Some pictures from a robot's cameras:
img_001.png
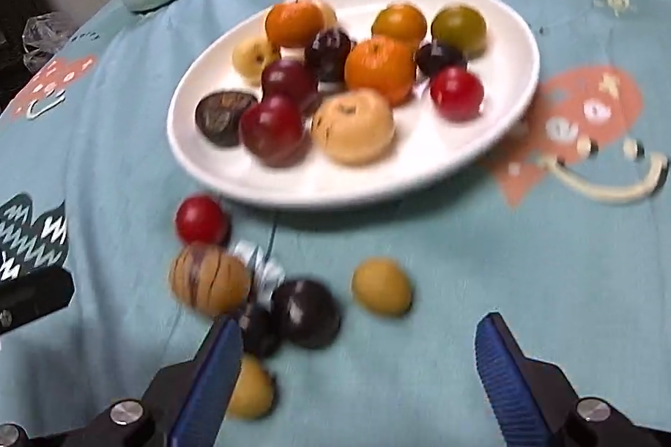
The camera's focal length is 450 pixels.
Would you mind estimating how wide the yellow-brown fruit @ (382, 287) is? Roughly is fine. 3 cm
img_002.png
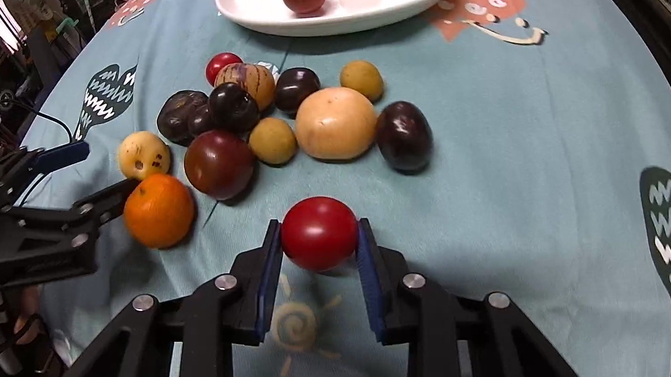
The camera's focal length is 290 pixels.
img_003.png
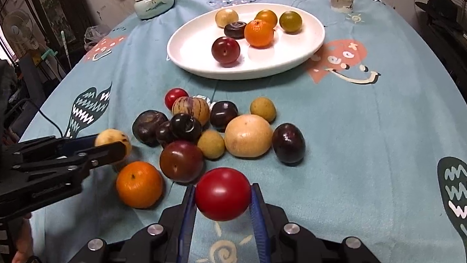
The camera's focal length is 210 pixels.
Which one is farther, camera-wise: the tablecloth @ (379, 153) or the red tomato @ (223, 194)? the tablecloth
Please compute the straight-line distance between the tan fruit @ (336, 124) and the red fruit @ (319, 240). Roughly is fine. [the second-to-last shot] 6 cm
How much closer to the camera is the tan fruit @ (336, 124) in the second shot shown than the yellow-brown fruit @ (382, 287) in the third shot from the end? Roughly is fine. 5 cm
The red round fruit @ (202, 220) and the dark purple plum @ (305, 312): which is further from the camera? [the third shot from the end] the red round fruit
